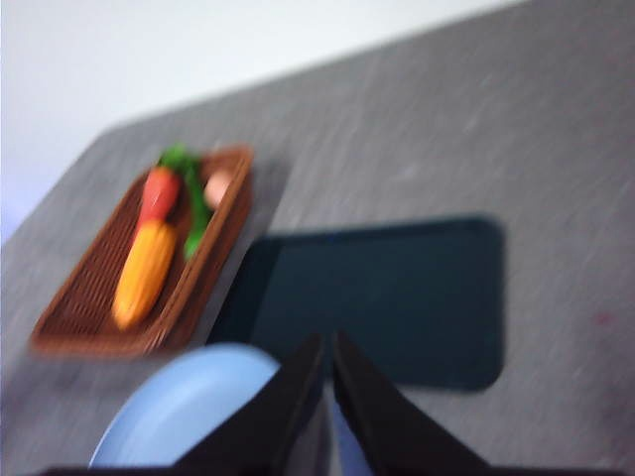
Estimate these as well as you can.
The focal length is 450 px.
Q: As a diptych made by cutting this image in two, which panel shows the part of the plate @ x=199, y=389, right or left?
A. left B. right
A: A
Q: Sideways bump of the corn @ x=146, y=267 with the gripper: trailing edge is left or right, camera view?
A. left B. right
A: B
